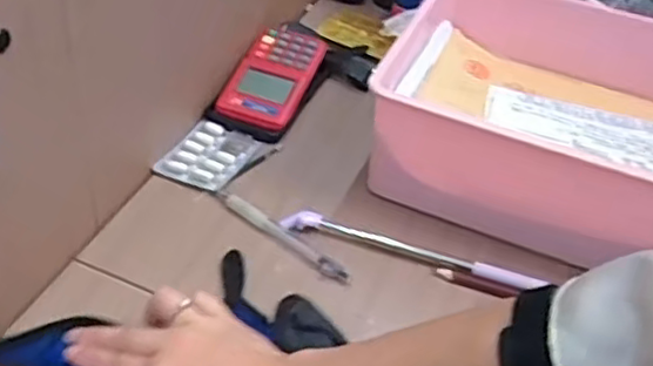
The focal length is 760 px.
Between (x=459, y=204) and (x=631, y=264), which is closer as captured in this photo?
(x=631, y=264)

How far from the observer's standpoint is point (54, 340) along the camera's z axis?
0.503 m

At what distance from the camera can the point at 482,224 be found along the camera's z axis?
625 mm

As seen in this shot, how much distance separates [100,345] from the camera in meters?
0.490

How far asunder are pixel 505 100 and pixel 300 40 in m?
0.218

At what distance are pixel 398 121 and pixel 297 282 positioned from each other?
0.146m

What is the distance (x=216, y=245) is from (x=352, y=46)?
1.028 feet

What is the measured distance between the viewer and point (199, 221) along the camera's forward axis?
0.628 m

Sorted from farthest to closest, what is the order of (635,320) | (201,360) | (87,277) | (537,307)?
(87,277) → (201,360) → (537,307) → (635,320)

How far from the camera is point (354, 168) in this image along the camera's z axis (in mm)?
772

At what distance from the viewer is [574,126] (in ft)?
2.270

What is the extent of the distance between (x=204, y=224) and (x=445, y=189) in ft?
0.650

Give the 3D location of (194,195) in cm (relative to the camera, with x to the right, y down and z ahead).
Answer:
(-11.1, 1.0, 63.5)

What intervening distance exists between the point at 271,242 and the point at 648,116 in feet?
1.255

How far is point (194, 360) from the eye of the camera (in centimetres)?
46.3

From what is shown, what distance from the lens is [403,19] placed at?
79.1 cm

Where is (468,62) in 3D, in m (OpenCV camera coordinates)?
(0.137, -0.116, 0.737)

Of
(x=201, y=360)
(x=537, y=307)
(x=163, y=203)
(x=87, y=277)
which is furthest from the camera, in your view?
(x=163, y=203)

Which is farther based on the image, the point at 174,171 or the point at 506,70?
the point at 506,70

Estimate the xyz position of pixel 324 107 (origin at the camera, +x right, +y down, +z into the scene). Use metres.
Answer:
(-0.002, -0.077, 0.771)

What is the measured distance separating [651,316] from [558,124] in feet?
1.232

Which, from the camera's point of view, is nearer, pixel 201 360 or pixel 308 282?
pixel 201 360

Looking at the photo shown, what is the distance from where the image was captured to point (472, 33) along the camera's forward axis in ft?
2.540
